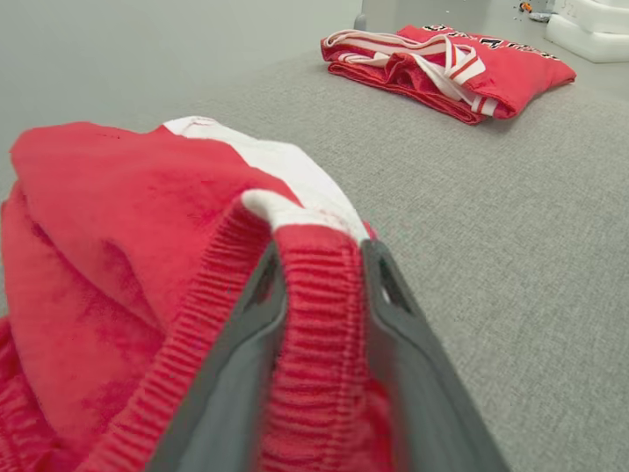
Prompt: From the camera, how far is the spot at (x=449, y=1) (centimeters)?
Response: Looks like 230 centimeters.

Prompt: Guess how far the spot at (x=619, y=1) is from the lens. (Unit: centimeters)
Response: I'd estimate 152 centimeters.

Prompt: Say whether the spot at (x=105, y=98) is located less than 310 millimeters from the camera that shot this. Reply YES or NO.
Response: NO

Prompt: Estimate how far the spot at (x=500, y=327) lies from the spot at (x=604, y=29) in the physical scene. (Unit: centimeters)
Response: Approximately 191 centimeters.

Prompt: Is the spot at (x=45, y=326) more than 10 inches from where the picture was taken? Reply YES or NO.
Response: NO

